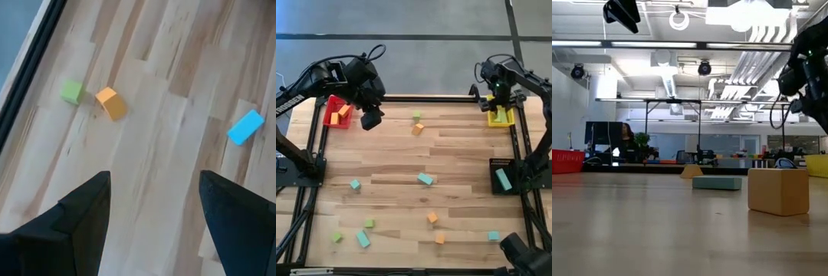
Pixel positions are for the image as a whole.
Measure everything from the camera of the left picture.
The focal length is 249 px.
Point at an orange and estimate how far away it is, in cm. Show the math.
Position in the image: (109, 103)
Endpoints: (103, 89), (122, 117)
Size in pixels = √((122 − 103)² + (117 − 89)²) = 34 px
True size ≈ 5.9 cm
Depth = focal length × true size ÷ size in pixels = 249 × 5.9 ÷ 34 = 43.2 cm
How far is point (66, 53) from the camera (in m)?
0.450
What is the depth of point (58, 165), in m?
0.411
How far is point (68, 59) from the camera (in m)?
0.447
